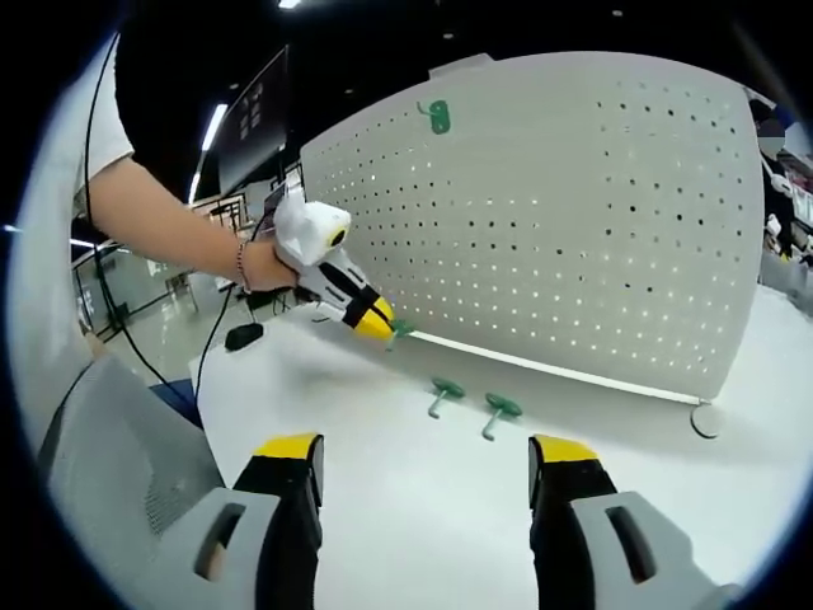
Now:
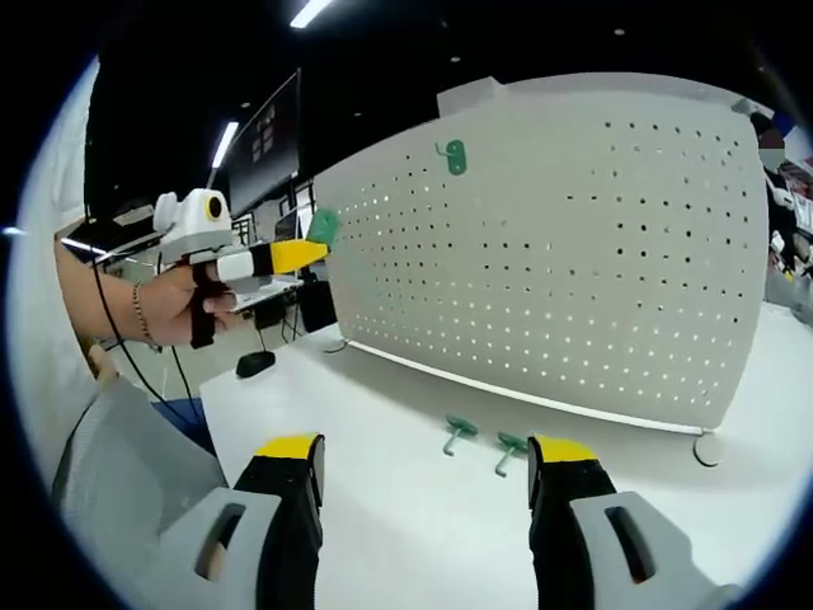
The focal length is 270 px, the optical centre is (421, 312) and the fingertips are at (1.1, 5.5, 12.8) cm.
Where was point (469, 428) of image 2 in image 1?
[455, 390]
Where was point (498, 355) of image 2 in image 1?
[485, 315]
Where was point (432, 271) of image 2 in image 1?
[417, 231]
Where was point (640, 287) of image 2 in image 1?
[636, 244]
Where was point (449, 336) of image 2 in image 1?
[435, 297]
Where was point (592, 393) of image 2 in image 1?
[583, 355]
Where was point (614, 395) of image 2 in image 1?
[606, 358]
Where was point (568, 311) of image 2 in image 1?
[557, 268]
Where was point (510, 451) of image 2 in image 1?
[497, 414]
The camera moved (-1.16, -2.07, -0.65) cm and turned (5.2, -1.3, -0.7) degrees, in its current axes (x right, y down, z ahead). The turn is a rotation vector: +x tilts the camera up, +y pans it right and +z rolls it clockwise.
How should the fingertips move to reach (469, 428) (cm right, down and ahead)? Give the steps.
Same point in image 1: (455, 390)
Lens distortion: too large to triangulate
Depth by eye ~ 29.2 cm
Right of the camera ~ 5.6 cm
Down from the camera ~ 13.7 cm
From the fingertips = (right, down, depth) - fingertips = (5.6, 13.7, 29.2) - (1.1, 5.5, 12.8) = (4.5, 8.2, 16.4) cm
Between the fingers? no
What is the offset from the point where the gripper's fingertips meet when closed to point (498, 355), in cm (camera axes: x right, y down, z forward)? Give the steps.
Same point in image 1: (485, 315)
Lens distortion: too large to triangulate
Depth by eye ~ 34.3 cm
Right of the camera ~ 10.1 cm
Down from the camera ~ 5.7 cm
From the fingertips = (right, down, depth) - fingertips = (10.1, 5.7, 34.3) - (1.1, 5.5, 12.8) = (9.0, 0.2, 21.5) cm
Between the fingers? no
